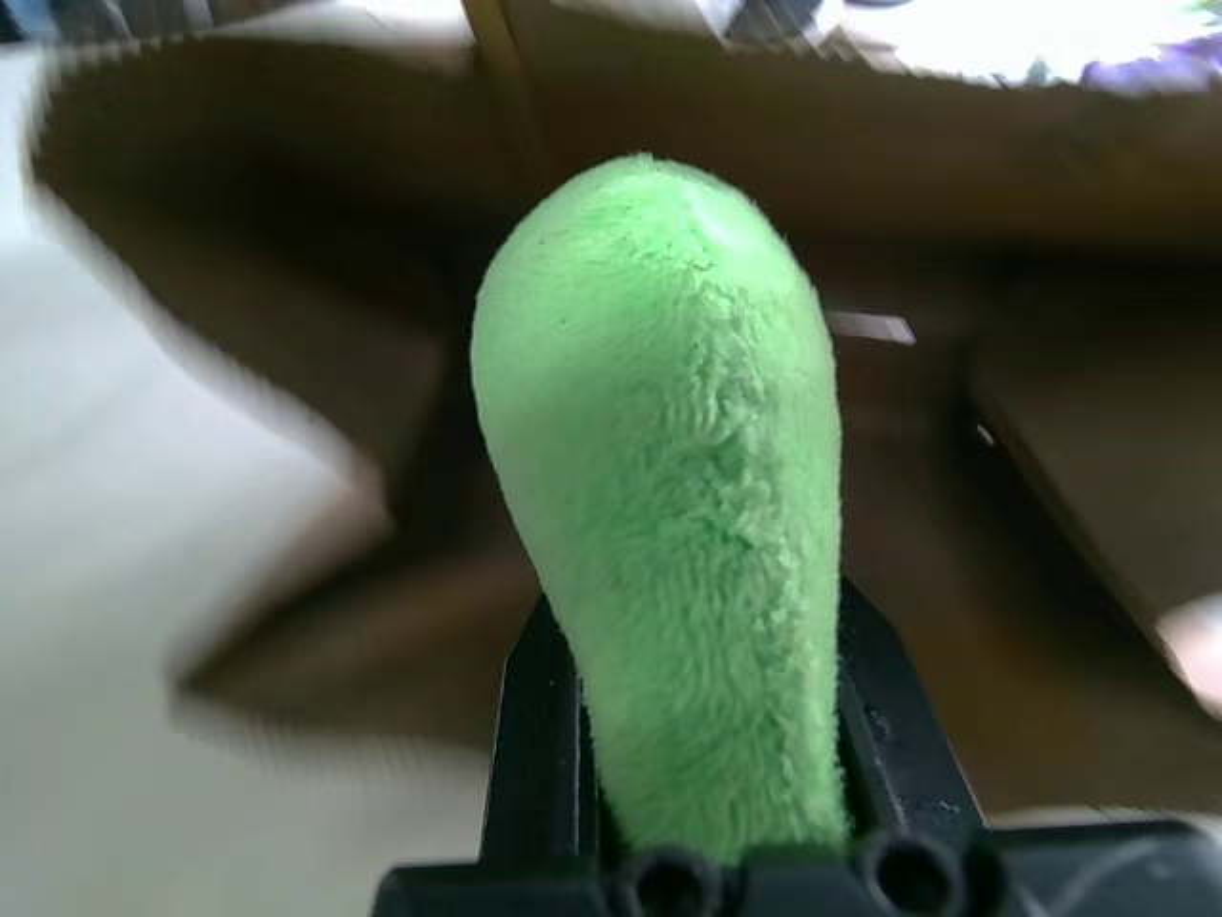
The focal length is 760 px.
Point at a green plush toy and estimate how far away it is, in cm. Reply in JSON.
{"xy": [652, 348], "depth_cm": 5.8}
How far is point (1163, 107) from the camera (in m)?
0.107
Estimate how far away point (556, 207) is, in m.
0.071
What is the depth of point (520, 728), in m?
0.068
